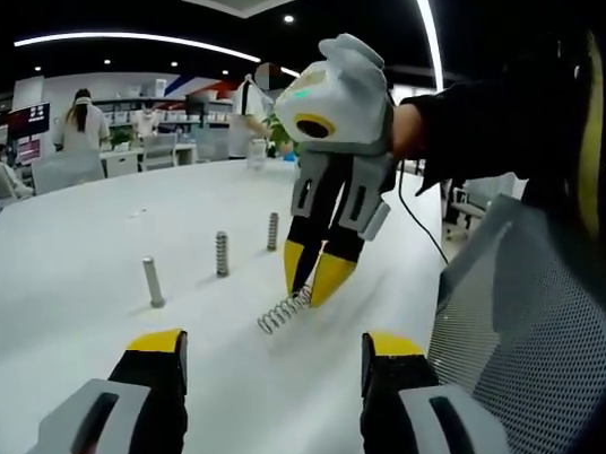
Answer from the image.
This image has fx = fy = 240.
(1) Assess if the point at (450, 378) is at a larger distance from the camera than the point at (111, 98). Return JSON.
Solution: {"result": false}
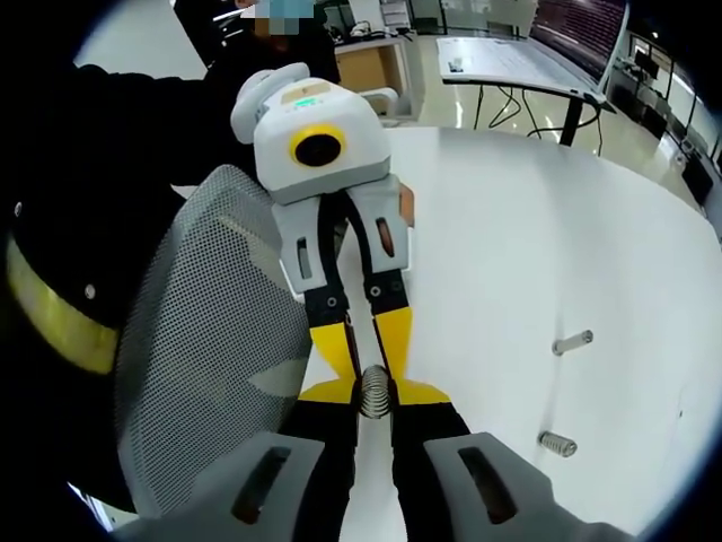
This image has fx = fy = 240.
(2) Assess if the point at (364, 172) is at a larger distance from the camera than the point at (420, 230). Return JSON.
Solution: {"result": false}
